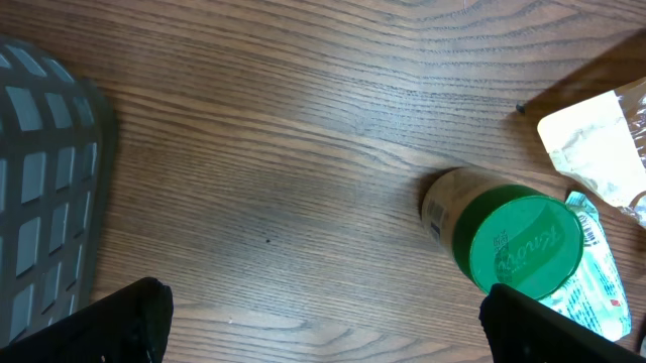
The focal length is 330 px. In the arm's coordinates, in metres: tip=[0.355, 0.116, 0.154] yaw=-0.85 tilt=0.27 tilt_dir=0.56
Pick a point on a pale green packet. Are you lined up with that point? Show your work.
Pale green packet: pixel (588, 300)
Where the gripper would land: (314, 185)
Offset right in the picture ≈ 0.212 m
Offset up in the picture ≈ -0.085 m
Picture right, in the arm's axes = (cos(yaw), sin(yaw)) = (cos(-0.85), sin(-0.85)) = (0.660, -0.751)
Picture up, in the arm's axes = (-sin(yaw), cos(yaw)) = (0.751, 0.660)
Move = offset right * picture right + offset up * picture up = 0.212 * (0.660, -0.751) + (-0.085) * (0.751, 0.660) = (0.076, -0.215) m
Goal = tip + move = (0.355, 0.116) + (0.076, -0.215) = (0.431, -0.099) m
Distance to move = sqrt(0.076^2 + (-0.215)^2) = 0.228 m
Lined up (within 0.02 m)? 0.228 >= 0.02, so no
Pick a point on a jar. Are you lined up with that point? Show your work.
Jar: pixel (508, 231)
Where the gripper would land: (314, 185)
Offset right in the picture ≈ 0.105 m
Offset up in the picture ≈ -0.009 m
Picture right, in the arm's axes = (cos(yaw), sin(yaw)) = (cos(-0.85), sin(-0.85)) = (0.660, -0.751)
Picture up, in the arm's axes = (-sin(yaw), cos(yaw)) = (0.751, 0.660)
Move = offset right * picture right + offset up * picture up = 0.105 * (0.660, -0.751) + (-0.009) * (0.751, 0.660) = (0.063, -0.085) m
Goal = tip + move = (0.355, 0.116) + (0.063, -0.085) = (0.418, 0.031) m
Distance to move = sqrt(0.063^2 + (-0.085)^2) = 0.106 m
Lined up (within 0.02 m)? 0.106 >= 0.02, so no
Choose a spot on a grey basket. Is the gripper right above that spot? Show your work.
Grey basket: pixel (57, 119)
Where the gripper would land: (314, 185)
Offset right in the picture ≈ -0.127 m
Offset up in the picture ≈ 0.050 m
Picture right, in the arm's axes = (cos(yaw), sin(yaw)) = (cos(-0.85), sin(-0.85)) = (0.660, -0.751)
Picture up, in the arm's axes = (-sin(yaw), cos(yaw)) = (0.751, 0.660)
Move = offset right * picture right + offset up * picture up = -0.127 * (0.660, -0.751) + 0.050 * (0.751, 0.660) = (-0.046, 0.128) m
Goal = tip + move = (0.355, 0.116) + (-0.046, 0.128) = (0.309, 0.244) m
Distance to move = sqrt((-0.046)^2 + 0.128^2) = 0.136 m
Lined up (within 0.02 m)? 0.136 >= 0.02, so no
